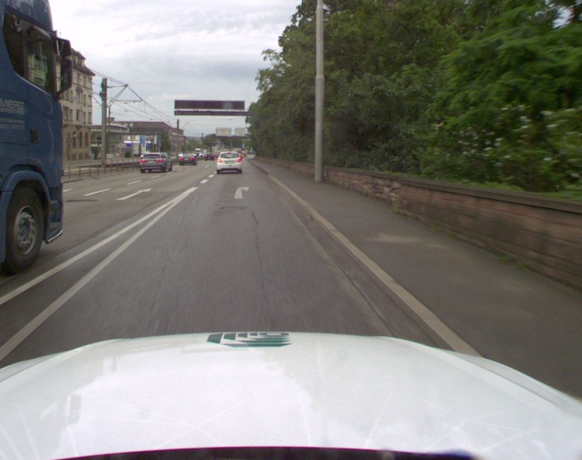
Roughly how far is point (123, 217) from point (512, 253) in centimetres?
737

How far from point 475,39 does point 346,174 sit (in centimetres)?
796

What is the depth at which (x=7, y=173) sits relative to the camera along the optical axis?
5442 millimetres

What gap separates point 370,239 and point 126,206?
7030 mm

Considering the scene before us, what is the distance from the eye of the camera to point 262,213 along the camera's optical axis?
443 inches

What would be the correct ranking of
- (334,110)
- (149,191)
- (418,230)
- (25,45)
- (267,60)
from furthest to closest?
(267,60) → (334,110) → (149,191) → (418,230) → (25,45)

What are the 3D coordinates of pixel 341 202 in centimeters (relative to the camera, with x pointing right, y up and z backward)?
(120, 70, -1259)

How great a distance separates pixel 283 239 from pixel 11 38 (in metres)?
4.97

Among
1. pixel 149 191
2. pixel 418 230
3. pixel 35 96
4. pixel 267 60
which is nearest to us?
pixel 35 96

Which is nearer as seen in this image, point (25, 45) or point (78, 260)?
point (25, 45)

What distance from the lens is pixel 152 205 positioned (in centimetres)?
1263

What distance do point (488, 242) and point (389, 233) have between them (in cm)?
168

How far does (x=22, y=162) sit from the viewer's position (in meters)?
5.82

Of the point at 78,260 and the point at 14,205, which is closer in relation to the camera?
the point at 14,205

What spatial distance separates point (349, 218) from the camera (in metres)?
9.93

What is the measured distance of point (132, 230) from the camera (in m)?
9.04

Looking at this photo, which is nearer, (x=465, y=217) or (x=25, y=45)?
(x=25, y=45)

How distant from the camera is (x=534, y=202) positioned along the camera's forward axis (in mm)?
6041

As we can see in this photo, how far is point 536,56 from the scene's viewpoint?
9193 mm

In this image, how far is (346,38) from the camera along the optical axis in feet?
74.0

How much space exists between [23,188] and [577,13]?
464 inches

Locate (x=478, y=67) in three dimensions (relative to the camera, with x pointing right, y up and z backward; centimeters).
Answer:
(365, 315, -980)

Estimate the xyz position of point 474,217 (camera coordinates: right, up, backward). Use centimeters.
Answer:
(260, 22, -757)
